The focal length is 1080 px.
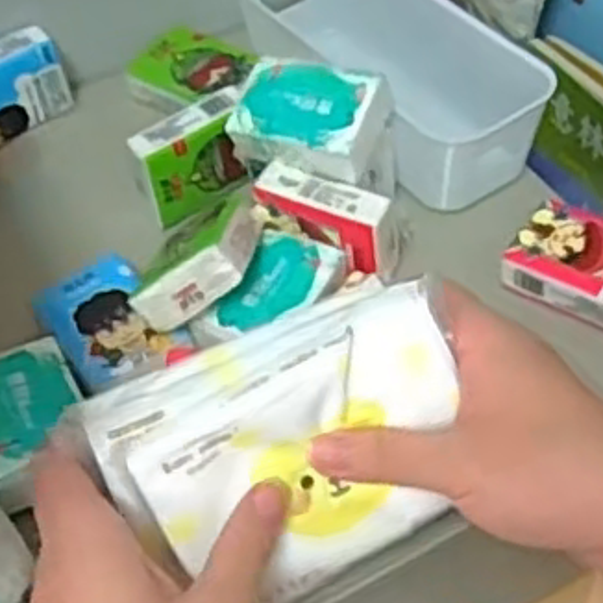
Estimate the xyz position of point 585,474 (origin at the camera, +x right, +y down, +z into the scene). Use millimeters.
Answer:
(100, 61, 375)

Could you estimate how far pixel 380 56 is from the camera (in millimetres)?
700

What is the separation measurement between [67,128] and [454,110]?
24.4cm

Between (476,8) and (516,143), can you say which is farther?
(476,8)

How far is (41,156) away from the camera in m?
0.688

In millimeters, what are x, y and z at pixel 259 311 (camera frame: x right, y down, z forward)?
(-20, 5, 535)

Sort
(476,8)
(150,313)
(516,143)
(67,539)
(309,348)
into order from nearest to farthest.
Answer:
(67,539), (309,348), (150,313), (516,143), (476,8)

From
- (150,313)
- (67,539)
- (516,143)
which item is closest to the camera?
(67,539)

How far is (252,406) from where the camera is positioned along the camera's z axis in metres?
0.405

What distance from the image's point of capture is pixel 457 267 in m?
0.597

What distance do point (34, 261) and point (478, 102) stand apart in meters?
0.287

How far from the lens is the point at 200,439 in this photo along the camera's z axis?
402mm

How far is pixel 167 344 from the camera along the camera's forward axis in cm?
53.3

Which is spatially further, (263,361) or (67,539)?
(263,361)

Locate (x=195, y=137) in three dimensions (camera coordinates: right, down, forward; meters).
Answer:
(-0.057, -0.089, 0.588)

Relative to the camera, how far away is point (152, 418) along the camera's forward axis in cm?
41.0

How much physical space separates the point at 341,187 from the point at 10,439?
0.201m

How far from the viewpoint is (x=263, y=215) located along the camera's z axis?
568 millimetres

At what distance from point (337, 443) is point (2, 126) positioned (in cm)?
36.1

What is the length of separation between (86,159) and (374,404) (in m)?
0.340

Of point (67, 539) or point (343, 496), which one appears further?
point (343, 496)

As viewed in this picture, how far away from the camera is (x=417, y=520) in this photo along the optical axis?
437 millimetres

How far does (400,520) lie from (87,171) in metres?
0.354
